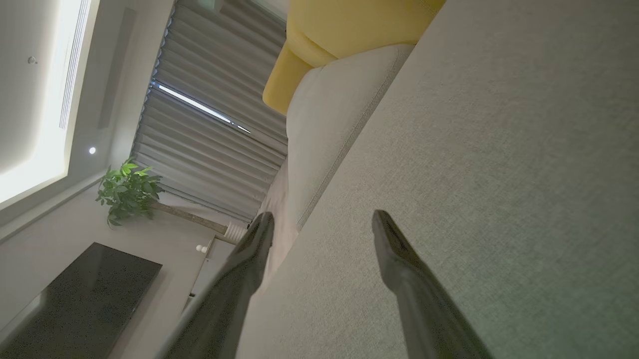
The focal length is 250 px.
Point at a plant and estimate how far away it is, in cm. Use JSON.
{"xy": [130, 188], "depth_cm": 289.9}
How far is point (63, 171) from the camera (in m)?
2.71
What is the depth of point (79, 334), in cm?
181.2
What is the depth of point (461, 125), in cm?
20.2
